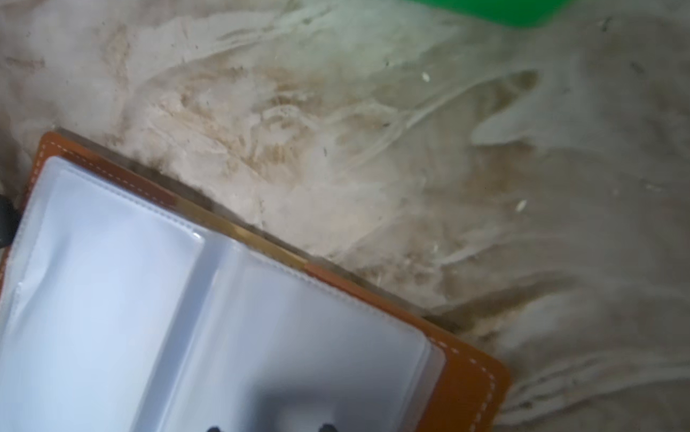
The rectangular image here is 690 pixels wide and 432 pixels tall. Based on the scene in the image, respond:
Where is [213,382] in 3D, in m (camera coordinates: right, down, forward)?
(-0.038, 0.045, 0.097)

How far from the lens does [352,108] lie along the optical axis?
108 mm

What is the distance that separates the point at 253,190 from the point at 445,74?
61 millimetres

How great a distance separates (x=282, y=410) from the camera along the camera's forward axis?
9.6cm

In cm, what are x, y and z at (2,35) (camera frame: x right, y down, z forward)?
(-12.7, -6.3, 11.5)

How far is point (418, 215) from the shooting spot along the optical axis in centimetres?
10.5

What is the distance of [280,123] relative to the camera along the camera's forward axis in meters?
0.11

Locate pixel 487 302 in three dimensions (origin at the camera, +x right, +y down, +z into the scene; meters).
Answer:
(0.036, 0.022, 0.103)

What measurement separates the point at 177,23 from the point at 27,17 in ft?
0.20

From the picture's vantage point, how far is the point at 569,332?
0.10 m

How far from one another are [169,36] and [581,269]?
0.13m

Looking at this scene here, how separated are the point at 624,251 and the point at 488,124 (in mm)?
43

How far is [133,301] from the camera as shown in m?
0.10

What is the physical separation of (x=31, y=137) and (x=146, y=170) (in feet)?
0.16

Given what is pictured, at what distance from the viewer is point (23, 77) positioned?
0.11 metres

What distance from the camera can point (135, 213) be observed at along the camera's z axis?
3.80 inches

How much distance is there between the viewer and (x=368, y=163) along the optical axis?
0.350 ft

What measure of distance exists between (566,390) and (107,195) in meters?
0.13
